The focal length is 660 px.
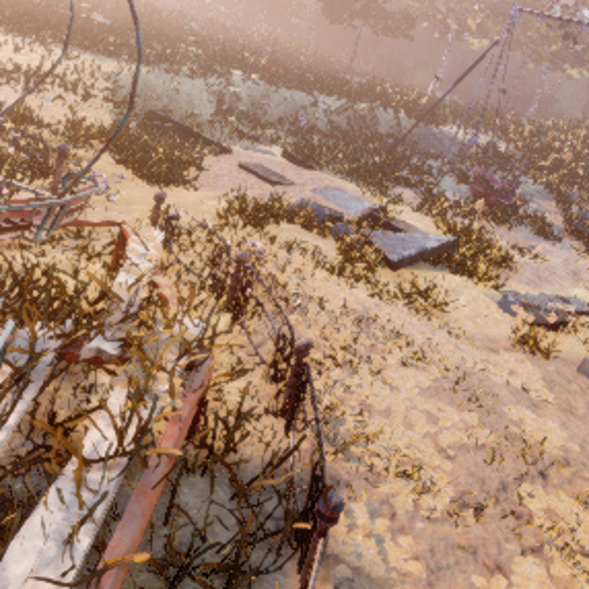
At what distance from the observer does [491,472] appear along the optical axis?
6155 millimetres

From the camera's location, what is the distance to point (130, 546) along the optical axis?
380 centimetres

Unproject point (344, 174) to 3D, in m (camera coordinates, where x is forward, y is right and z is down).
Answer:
(17.34, 1.41, -3.26)

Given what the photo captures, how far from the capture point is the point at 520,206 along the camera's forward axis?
67.7 ft

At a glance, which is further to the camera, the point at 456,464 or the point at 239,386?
the point at 239,386

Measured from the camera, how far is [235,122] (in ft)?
70.7

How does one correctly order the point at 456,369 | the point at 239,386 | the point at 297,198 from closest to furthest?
the point at 239,386, the point at 456,369, the point at 297,198

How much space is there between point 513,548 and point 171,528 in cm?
255

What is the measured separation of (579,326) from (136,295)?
8.44 metres

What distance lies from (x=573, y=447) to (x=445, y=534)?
2.30 m

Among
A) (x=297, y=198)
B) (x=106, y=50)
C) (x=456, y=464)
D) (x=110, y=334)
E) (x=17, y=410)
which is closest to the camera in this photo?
(x=17, y=410)

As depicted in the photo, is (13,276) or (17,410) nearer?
(17,410)

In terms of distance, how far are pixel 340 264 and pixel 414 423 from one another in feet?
14.9

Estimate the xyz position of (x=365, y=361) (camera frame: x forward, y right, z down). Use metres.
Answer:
(7.34, 0.82, 0.68)

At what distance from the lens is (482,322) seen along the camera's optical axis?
10366mm

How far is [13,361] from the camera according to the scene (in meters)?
4.92

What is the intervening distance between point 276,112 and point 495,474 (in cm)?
2008

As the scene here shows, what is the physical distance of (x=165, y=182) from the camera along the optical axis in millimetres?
12228

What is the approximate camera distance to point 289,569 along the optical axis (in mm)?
4752

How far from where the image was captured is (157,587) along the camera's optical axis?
4490mm

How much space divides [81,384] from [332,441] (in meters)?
2.18

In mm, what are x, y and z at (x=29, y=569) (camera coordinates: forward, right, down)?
(3435, -1108, 1156)

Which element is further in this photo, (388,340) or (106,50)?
(106,50)
